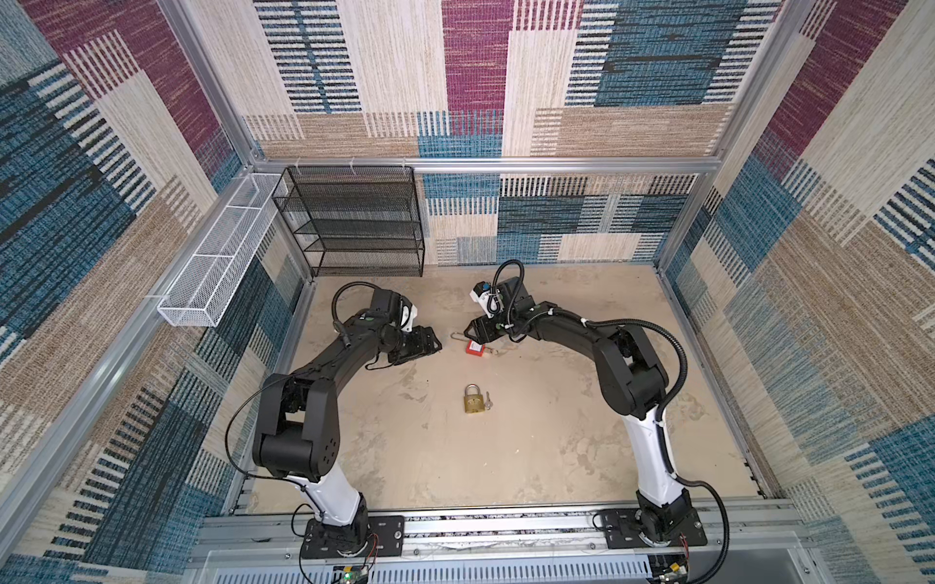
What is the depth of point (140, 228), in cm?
63.8
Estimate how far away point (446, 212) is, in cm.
112.4
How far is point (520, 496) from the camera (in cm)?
79.2
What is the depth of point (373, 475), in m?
0.822
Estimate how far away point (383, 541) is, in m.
0.733
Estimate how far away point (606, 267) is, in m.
1.262
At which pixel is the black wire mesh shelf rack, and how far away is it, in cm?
(347, 220), 112.7 cm
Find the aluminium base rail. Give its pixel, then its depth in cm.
(557, 544), 73.2 cm
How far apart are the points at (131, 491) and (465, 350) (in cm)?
70.1
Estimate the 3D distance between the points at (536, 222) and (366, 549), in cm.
94.5
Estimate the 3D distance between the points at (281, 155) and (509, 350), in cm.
79.2
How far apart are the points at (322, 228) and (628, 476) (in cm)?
105.5
